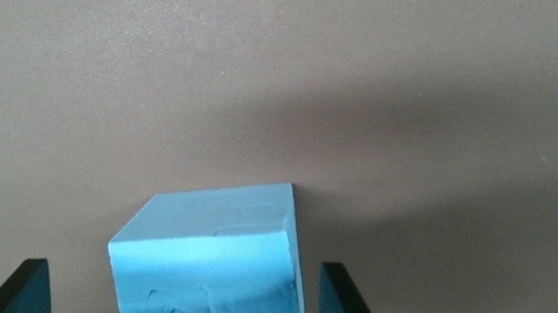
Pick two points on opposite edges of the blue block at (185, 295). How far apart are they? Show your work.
True span ≈ 5.6 cm
Opposite edges: (118, 301), (301, 285)
Span in pixels = √((301 - 118)² + (301 - 285)²) = 184 px
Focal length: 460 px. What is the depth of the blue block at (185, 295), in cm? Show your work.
Depth = focal length × true span / span in pixels = 460 × 5.6 / 184 = 14.0 cm
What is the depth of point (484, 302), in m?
0.18
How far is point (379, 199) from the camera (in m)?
0.19
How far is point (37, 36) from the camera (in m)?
0.20
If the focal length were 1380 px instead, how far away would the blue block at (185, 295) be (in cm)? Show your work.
Depth = focal length × true span / span in pixels = 1380 × 5.6 / 184 = 42.0 cm
